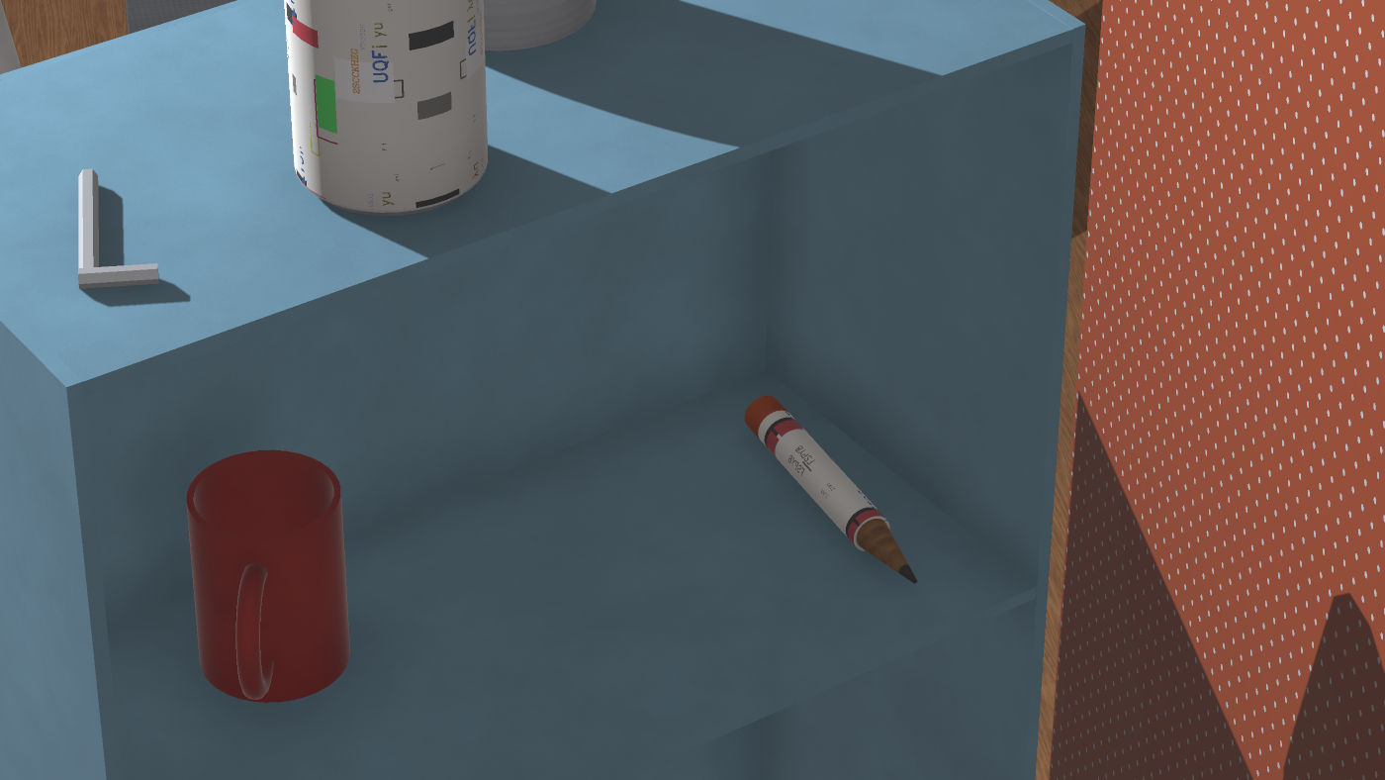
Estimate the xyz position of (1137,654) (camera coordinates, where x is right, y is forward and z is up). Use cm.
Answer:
(30.7, 279.2, -18.3)

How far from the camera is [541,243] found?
1.819 metres

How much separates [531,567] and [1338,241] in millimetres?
639

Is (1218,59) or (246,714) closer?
(246,714)

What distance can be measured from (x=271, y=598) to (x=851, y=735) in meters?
0.395

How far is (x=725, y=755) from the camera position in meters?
2.065

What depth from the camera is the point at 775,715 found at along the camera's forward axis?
2.052 m

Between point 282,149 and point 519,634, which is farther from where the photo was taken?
point 519,634

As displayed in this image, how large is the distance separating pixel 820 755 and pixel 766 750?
0.178 ft

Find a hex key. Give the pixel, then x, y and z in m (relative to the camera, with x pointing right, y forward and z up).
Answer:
(91, 244), at (-0.222, 1.494, 0.054)

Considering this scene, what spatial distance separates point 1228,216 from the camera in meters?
2.467

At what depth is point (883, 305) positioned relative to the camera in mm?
1835

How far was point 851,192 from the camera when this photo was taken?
5.993 feet

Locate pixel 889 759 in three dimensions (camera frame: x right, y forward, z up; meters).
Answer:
(0.096, 1.967, -0.180)

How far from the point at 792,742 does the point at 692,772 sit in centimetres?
5.5

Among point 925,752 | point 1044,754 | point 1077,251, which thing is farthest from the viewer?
point 1077,251

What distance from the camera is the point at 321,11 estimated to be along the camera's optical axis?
147.6 centimetres

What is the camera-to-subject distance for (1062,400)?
13.102ft

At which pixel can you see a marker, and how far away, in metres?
(825, 482), 1.840 metres
